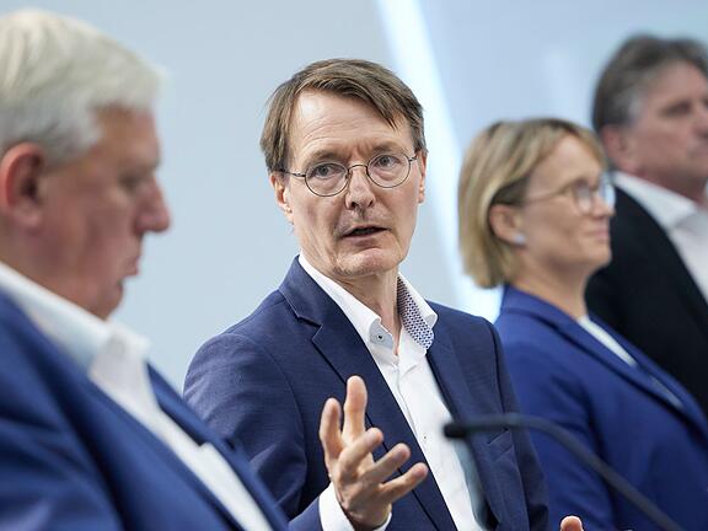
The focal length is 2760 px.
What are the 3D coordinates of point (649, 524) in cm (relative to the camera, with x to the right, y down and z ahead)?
(58, 51, 540)

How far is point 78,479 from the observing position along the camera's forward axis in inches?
103

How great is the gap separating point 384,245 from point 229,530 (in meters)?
1.58

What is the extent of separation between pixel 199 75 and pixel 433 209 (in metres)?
1.03

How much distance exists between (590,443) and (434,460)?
1.24m

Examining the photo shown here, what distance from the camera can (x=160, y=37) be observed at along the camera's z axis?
25.4 ft

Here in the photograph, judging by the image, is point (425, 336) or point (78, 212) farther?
point (425, 336)

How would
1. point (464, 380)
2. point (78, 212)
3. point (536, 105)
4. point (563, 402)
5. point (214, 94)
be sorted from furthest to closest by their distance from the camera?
point (536, 105) → point (214, 94) → point (563, 402) → point (464, 380) → point (78, 212)

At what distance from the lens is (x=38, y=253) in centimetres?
282

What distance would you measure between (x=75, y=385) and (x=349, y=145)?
1.78m

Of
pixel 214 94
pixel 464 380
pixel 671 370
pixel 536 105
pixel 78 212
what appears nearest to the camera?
pixel 78 212

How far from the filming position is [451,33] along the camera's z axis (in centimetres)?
913

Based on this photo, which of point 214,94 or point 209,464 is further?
point 214,94

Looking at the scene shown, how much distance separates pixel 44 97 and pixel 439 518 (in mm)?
1537

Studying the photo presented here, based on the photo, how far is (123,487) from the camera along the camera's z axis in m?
2.77

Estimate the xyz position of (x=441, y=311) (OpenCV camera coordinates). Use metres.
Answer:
(0.16, 0.08, 4.92)

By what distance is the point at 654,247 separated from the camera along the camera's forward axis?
690 centimetres

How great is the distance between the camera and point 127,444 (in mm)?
2801

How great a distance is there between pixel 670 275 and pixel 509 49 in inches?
104

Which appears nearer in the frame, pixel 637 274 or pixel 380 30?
pixel 637 274

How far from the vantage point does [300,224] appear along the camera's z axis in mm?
4609

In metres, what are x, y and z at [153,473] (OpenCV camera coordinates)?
(-0.20, 0.21, 2.82)

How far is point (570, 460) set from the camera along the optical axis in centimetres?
538
